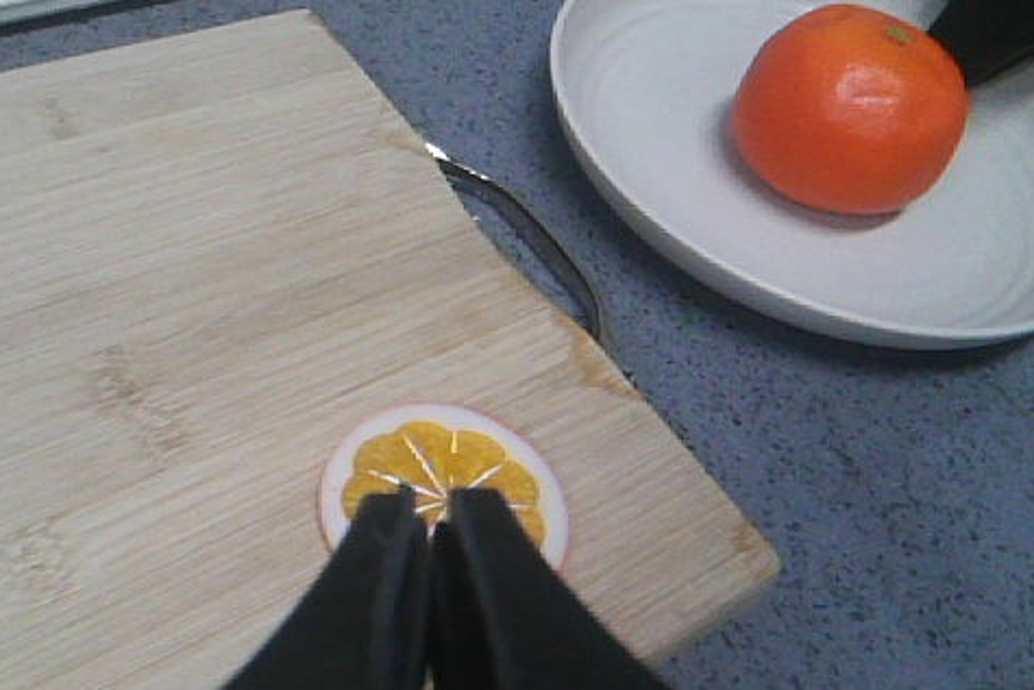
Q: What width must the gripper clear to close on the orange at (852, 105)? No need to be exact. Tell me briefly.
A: Around 7cm, I'd say.
